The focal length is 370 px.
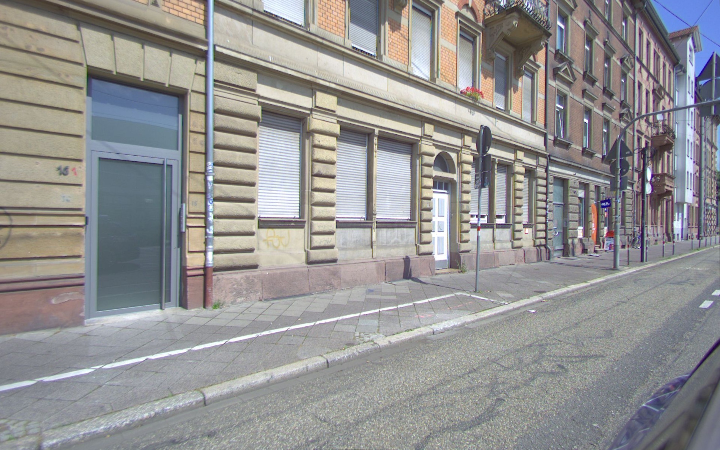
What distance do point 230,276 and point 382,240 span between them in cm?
380

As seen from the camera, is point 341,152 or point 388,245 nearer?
point 341,152

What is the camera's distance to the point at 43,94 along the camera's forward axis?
15.5ft

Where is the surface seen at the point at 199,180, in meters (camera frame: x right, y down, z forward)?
(-2.51, -0.63, 6.00)

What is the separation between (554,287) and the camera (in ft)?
27.9

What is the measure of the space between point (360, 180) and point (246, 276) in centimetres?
350

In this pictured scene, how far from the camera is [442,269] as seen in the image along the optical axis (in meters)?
10.4

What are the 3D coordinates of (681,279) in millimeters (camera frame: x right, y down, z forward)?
(8972, 1569, 10242)

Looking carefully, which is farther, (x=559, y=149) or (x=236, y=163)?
(x=559, y=149)

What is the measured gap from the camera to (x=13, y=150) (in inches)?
180

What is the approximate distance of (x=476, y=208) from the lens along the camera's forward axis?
38.9ft

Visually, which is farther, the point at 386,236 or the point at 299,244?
the point at 386,236

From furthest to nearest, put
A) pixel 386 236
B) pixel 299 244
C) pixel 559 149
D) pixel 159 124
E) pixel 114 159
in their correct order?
pixel 559 149 → pixel 386 236 → pixel 299 244 → pixel 159 124 → pixel 114 159

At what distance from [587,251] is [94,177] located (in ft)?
64.2

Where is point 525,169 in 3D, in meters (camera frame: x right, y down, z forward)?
(6.09, -1.77, 13.32)

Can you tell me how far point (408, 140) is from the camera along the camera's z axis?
9689 mm

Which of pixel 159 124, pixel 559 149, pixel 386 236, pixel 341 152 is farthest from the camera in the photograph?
pixel 559 149

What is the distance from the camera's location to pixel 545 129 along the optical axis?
565 inches

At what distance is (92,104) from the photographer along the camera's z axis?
5.26 metres

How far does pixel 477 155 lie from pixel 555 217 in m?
6.00

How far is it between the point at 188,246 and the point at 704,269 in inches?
634

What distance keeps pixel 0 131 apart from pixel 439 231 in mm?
9276

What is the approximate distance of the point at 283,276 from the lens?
6.91 m
